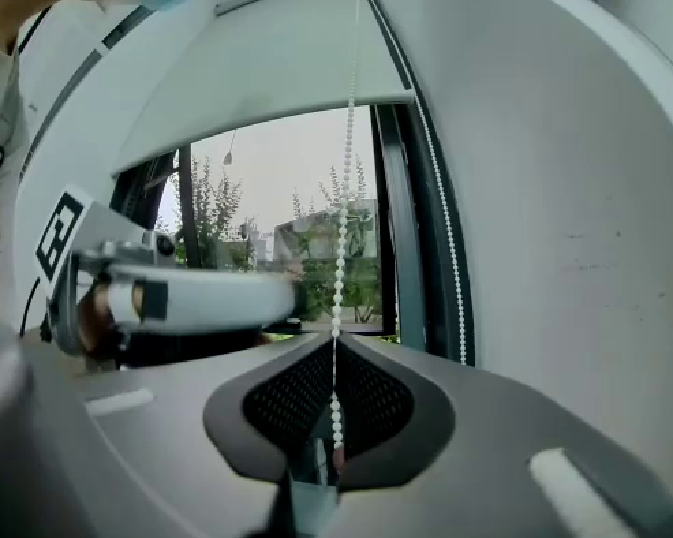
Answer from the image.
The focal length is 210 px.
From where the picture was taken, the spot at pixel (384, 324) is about 0.593 m away.
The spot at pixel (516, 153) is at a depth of 0.108 m.
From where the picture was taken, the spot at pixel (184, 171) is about 0.561 m away.
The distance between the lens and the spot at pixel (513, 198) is 0.125 m.
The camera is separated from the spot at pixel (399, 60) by 0.275 m.
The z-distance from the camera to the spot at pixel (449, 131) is 0.210 m.
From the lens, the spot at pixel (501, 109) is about 0.107 m away.
